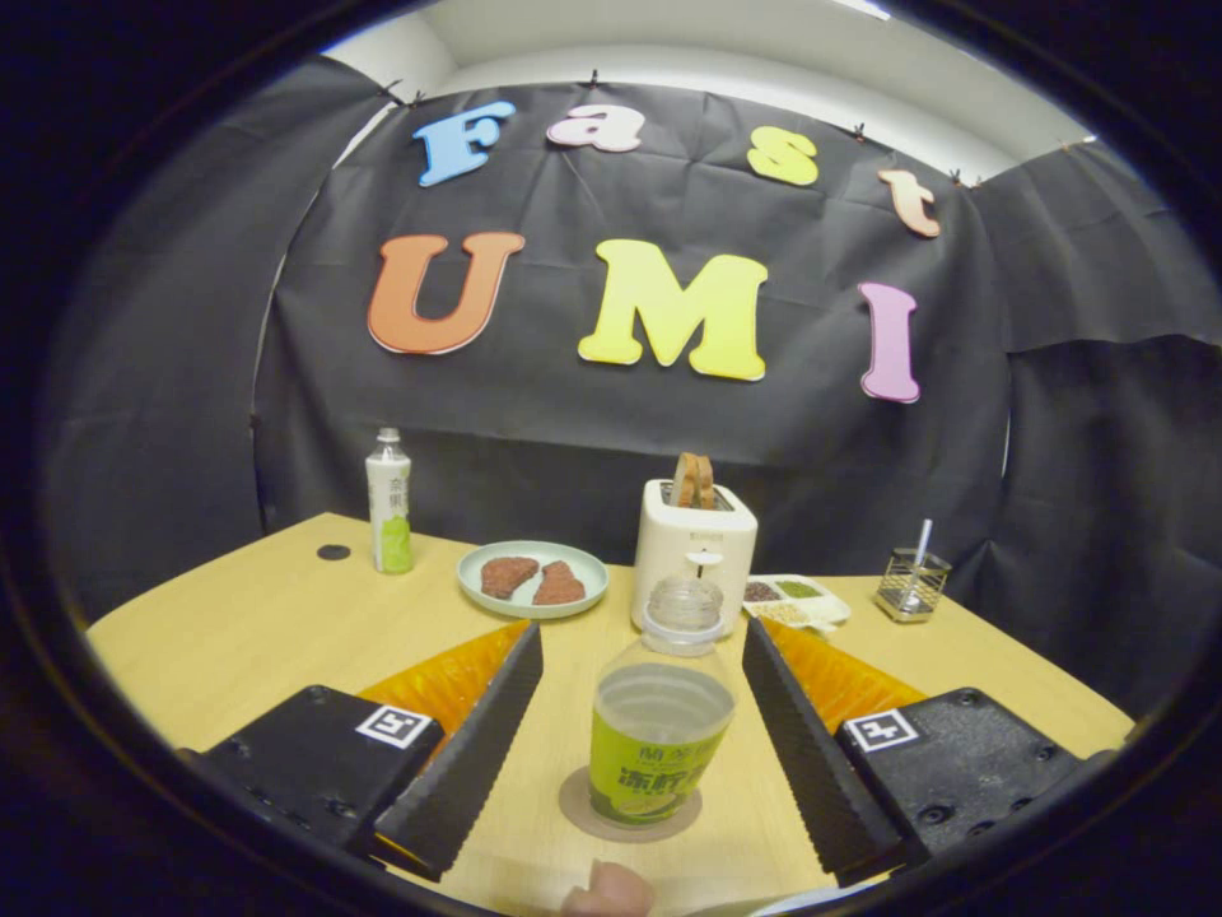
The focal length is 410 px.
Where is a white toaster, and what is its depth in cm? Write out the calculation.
Position in the image: (695, 543)
Opposite edges: (637, 551), (749, 564)
Size in the image = √((749 - 637)² + (564 - 551)²) = 113 px
Actual size ≈ 11.8 cm
Depth = focal length · actual size / size in the image = 410 · 11.8 / 113 = 42.8 cm
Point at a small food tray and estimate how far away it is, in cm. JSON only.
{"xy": [808, 606], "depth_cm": 49.9}
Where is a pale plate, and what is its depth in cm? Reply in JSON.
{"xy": [547, 552], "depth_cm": 58.5}
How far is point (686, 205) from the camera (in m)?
0.669
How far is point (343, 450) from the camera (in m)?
0.618
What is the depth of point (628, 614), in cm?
46.7
